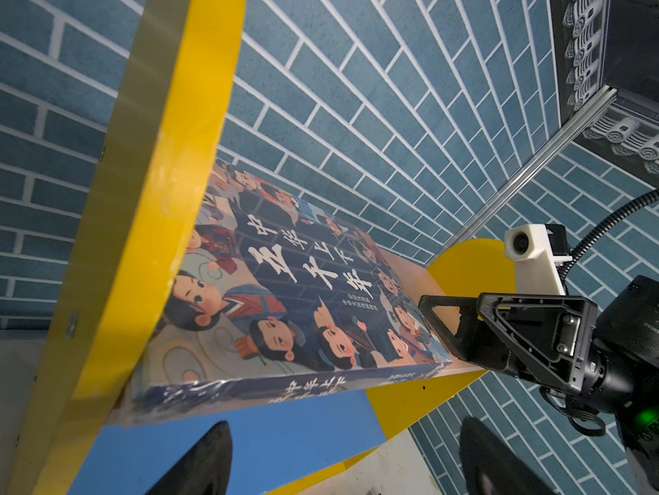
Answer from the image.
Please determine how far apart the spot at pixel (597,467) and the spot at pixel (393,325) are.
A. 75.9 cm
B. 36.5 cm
A. 75.9 cm
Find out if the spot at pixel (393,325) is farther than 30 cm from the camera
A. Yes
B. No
B. No
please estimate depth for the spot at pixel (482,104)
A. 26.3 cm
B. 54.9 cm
B. 54.9 cm
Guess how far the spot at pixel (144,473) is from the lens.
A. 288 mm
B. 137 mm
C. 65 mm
A. 288 mm
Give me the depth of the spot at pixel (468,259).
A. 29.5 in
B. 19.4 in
B. 19.4 in
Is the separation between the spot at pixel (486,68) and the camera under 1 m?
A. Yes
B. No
A. Yes
